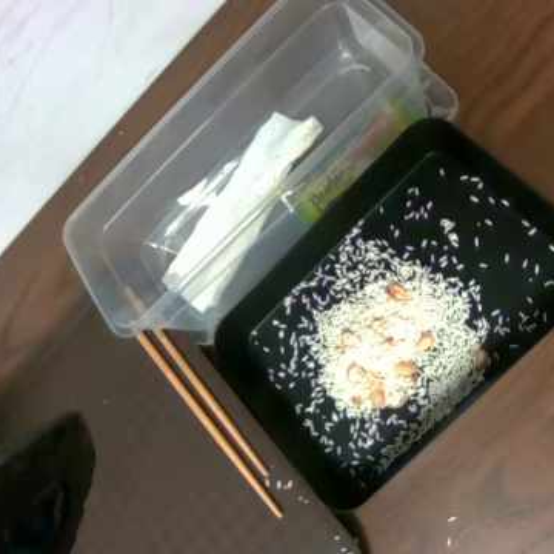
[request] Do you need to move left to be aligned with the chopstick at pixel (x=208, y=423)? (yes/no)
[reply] yes
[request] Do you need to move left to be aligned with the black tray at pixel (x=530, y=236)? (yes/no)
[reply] no
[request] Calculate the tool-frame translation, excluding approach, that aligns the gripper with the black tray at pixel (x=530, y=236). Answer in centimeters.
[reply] right 15.2 cm; down 6.2 cm
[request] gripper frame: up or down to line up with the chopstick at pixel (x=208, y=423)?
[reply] down
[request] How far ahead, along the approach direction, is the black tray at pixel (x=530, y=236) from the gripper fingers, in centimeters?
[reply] 29.4 cm
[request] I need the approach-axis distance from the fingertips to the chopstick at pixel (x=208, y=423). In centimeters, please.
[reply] 28.3 cm
